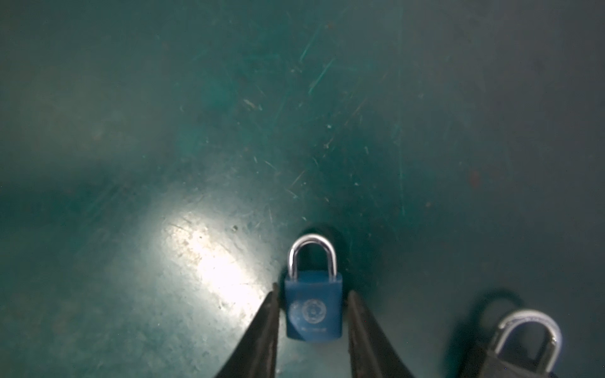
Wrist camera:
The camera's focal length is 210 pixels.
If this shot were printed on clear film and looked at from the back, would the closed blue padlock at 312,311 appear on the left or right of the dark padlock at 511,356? right
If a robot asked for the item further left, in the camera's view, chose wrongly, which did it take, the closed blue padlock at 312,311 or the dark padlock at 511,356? the dark padlock
